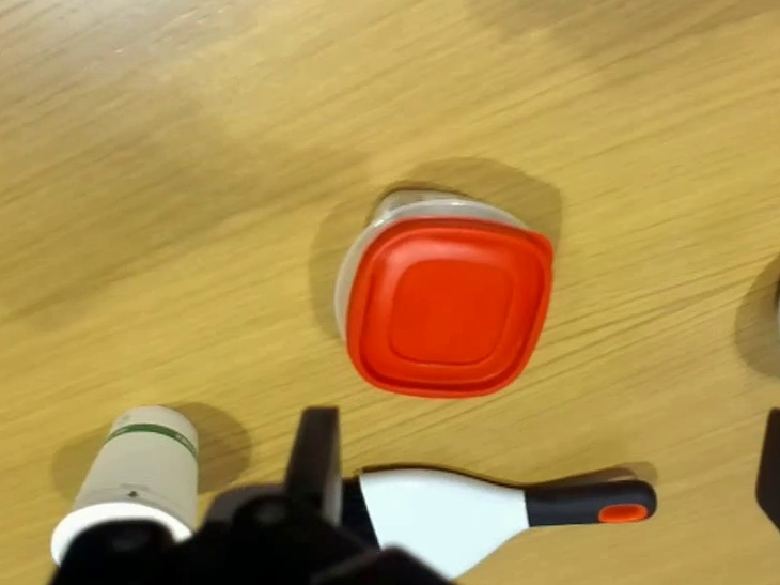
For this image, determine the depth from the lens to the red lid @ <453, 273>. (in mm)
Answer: 447 millimeters
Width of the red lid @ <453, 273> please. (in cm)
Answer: 11.4 centimeters
